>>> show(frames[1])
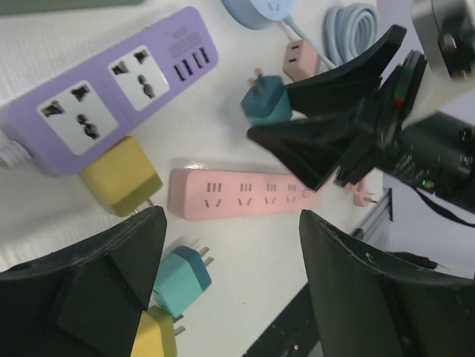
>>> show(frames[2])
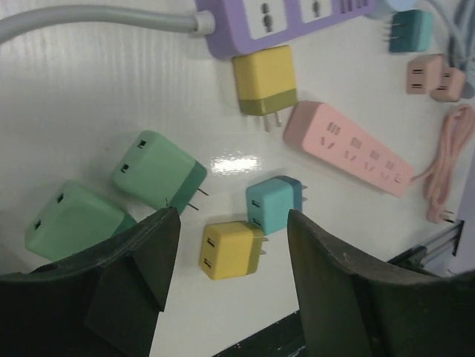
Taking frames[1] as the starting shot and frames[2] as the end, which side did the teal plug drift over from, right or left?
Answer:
right
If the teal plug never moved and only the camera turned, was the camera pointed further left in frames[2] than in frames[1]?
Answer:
no
